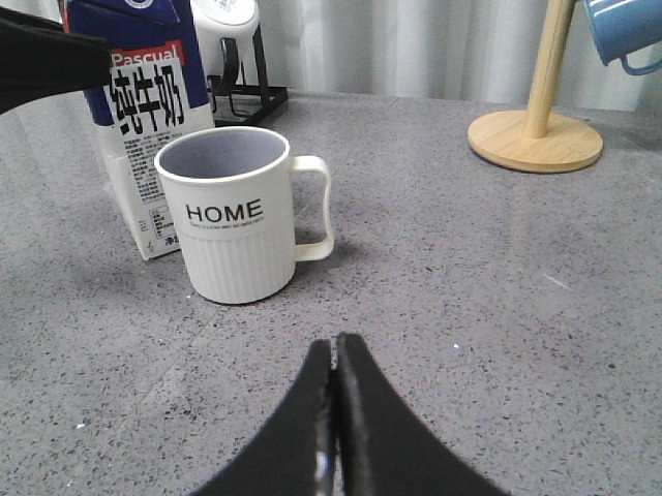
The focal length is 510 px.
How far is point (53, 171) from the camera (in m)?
0.541
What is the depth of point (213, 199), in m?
0.292
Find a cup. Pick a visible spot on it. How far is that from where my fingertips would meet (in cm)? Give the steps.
Where the fingertips would meet: pixel (340, 375), depth ≈ 11.7 cm
Cup: pixel (226, 181), depth ≈ 28.5 cm
Forward = object depth - fingertip depth = 28.5 - 11.7 = 16.8 cm
Right of the fingertips ≈ -6.0 cm
Down from the fingertips ≈ -6.3 cm
Straight-line distance = √(forward² + right² + down²) = √(16.8² + (-6.0)² + (-6.3)²) = 18.9 cm
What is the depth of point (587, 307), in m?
0.324
